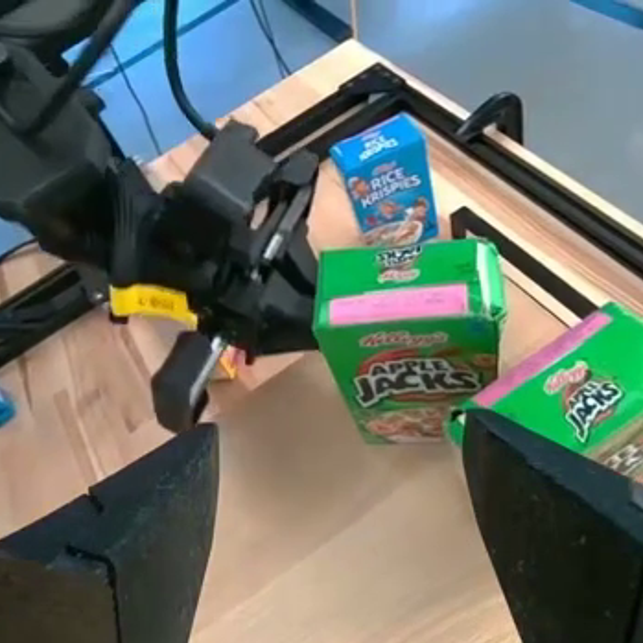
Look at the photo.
the green cereal box at [408, 301] side relative to gripper (left/right)	right
the blue box at [378, 157] lateral displacement relative to the gripper	right by 2.6 inches
remaining stroke from the fingertips to the green cereal box at [408, 301]	5.1 inches
the blue box at [378, 157] distance along gripper axis	17.0 inches
wrist image vertical delta from the gripper's centerline to the blue box at [378, 157]	up by 0.6 inches
